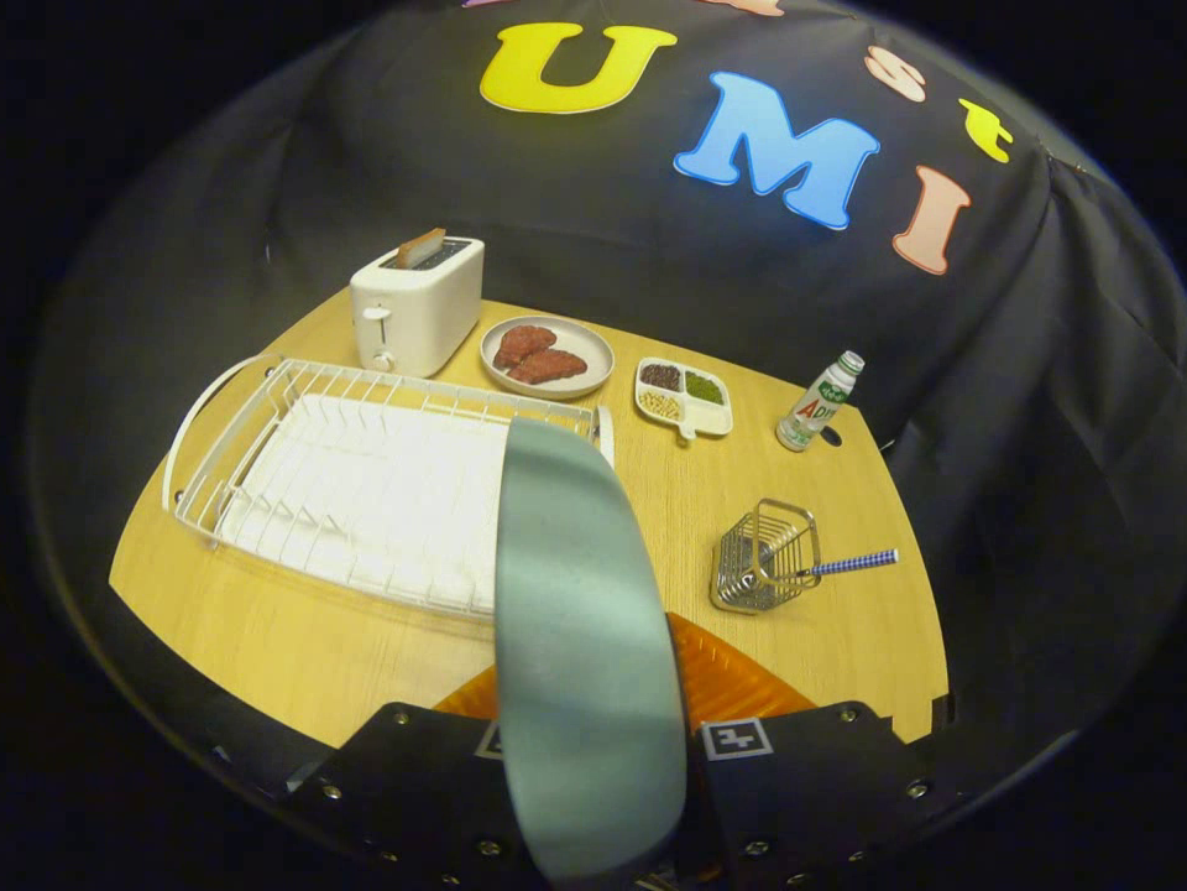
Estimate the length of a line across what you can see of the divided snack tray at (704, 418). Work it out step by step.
Physical span ≈ 15.8 cm
Edges: (635, 387), (733, 414)
Apparent span = √((733 − 635)² + (414 − 387)²) = 102 px
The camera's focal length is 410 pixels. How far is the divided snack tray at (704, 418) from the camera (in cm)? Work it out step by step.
Depth = focal length × physical span ÷ apparent span = 410 × 15.8 ÷ 102 = 63.5 cm
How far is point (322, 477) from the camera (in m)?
0.339
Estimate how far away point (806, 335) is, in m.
0.743
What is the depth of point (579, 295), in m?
0.668
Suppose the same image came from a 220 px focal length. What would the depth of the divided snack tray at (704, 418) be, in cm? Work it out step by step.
Depth = focal length × physical span ÷ apparent span = 220 × 15.8 ÷ 102 = 34.1 cm
